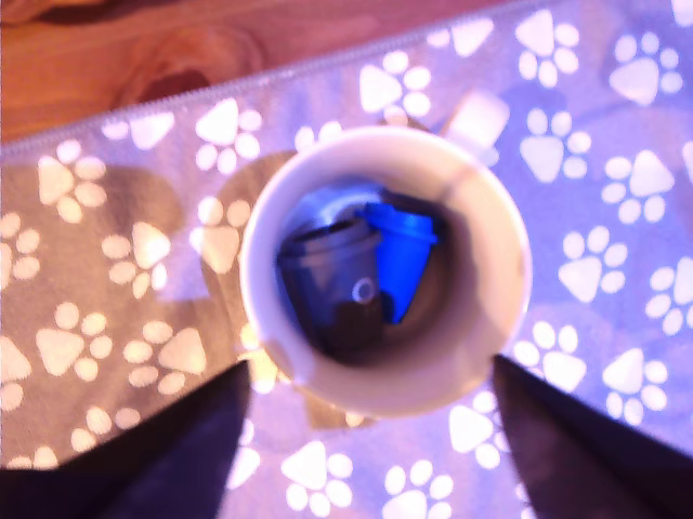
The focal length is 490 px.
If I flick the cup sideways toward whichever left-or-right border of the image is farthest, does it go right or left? left
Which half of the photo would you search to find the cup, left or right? right
